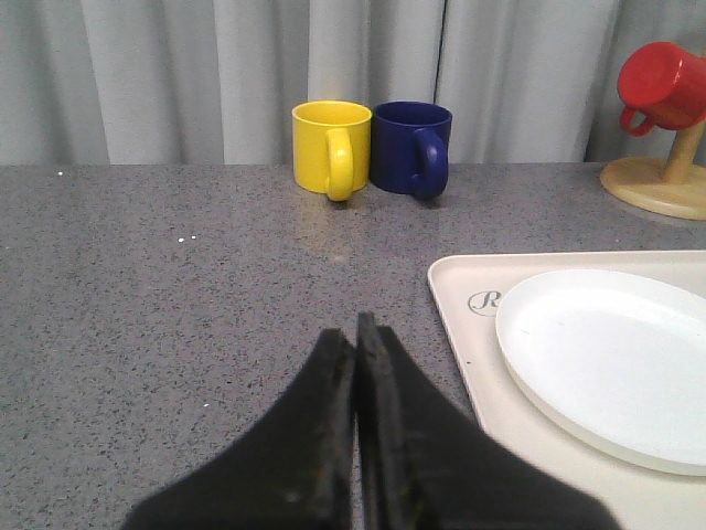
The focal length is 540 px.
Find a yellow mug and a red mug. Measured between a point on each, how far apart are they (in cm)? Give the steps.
Yellow mug: pixel (332, 129), depth ≈ 55.9 cm
Red mug: pixel (663, 77), depth ≈ 51.0 cm
Difference in the image plane ≈ 31.4 cm
Depth difference = 55.9 - 51.0 = 4.9 cm
Total distance = sqrt(difference in the image plane^2 + depth difference^2) = sqrt(31.4^2 + 4.9^2) = 31.8 cm
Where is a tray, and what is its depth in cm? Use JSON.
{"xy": [648, 499], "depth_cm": 28.6}
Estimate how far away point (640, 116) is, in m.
0.58
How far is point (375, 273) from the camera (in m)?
0.47
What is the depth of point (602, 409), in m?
0.34
